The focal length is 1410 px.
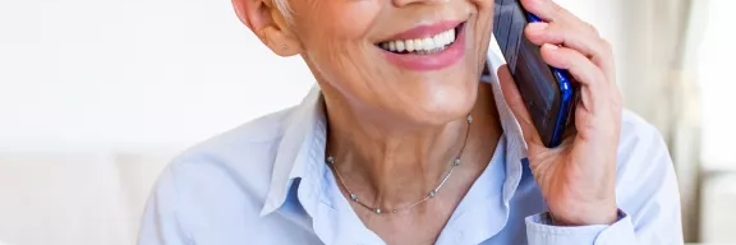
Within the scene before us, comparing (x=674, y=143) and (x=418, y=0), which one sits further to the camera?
(x=674, y=143)

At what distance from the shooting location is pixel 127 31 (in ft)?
15.1

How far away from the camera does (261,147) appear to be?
1.42 metres

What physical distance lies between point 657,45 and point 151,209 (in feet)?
13.7

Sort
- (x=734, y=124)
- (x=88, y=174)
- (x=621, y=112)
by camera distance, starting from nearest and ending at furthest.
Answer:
(x=621, y=112)
(x=88, y=174)
(x=734, y=124)

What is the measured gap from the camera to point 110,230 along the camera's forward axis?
4.17 m

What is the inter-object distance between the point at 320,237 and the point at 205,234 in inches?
4.9

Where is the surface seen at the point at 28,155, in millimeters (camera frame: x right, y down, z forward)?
(-1049, 100, 4297)

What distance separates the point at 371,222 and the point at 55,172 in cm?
299

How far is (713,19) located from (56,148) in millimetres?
2419

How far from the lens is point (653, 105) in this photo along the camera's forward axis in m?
5.32

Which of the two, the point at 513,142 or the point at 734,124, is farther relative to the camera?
the point at 734,124

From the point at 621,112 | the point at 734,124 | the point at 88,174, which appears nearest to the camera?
the point at 621,112

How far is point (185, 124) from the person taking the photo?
470 centimetres

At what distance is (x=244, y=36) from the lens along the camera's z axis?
4.74m

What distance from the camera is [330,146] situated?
1.45 m

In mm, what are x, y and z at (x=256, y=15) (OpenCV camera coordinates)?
(-113, -108, 1418)

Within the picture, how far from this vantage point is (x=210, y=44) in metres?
4.72

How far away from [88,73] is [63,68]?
86 millimetres

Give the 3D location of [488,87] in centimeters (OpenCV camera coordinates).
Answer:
(12, -3, 139)

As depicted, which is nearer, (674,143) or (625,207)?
(625,207)

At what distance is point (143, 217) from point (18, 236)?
2.76 meters

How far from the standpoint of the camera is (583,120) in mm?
1201
